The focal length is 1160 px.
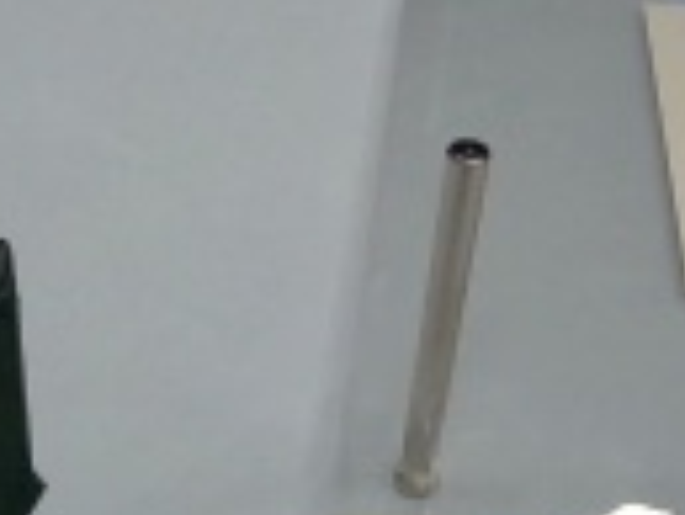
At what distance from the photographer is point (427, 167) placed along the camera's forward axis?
0.925ft

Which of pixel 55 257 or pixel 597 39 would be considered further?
pixel 597 39

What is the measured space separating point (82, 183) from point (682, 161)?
0.473 feet

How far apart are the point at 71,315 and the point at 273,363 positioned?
0.044m

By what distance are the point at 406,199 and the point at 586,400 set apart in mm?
72

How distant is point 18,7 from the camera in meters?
0.343

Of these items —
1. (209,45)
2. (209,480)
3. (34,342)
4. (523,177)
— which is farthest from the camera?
(209,45)

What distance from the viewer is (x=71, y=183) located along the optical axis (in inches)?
10.73

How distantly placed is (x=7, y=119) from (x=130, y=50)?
0.045m

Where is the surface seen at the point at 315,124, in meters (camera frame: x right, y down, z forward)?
(-0.007, -0.033, 0.297)

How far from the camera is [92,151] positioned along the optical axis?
284 millimetres

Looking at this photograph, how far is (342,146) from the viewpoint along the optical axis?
28.9 centimetres

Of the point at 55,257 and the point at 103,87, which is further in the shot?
the point at 103,87

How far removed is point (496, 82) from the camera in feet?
1.033

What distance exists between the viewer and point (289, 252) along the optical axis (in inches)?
10.00

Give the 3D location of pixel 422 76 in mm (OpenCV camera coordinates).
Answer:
(21, -48, 317)

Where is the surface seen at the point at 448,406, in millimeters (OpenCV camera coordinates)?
(20, 28, 218)

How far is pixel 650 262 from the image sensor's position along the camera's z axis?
25.5 centimetres

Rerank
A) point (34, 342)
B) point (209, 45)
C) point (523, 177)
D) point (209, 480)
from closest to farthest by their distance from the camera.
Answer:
1. point (209, 480)
2. point (34, 342)
3. point (523, 177)
4. point (209, 45)

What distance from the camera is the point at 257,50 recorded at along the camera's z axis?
0.326 meters

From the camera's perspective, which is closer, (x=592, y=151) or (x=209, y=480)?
(x=209, y=480)

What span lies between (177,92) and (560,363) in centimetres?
13.3

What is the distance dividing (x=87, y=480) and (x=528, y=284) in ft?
0.336
